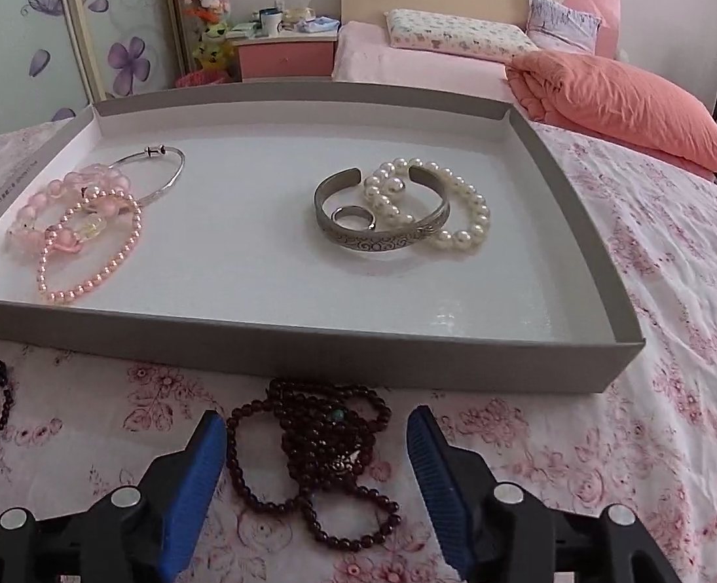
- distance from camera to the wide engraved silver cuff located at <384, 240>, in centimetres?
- 17.5 centimetres.
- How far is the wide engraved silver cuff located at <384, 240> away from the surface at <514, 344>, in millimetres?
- 80 millimetres.
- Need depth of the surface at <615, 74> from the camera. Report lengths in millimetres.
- 848 millimetres.
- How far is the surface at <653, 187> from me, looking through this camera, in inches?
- 10.6 inches.
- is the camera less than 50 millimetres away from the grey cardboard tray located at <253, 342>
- No.
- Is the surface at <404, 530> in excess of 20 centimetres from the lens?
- No.
